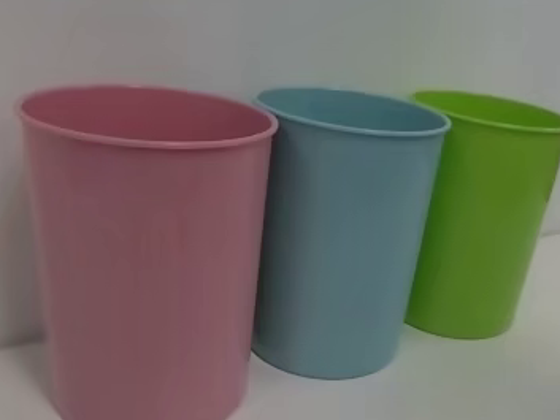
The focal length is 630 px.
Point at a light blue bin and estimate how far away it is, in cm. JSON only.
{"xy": [348, 198], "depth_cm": 47.2}
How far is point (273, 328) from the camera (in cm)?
54.2
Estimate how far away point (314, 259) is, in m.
0.497
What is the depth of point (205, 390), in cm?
45.1
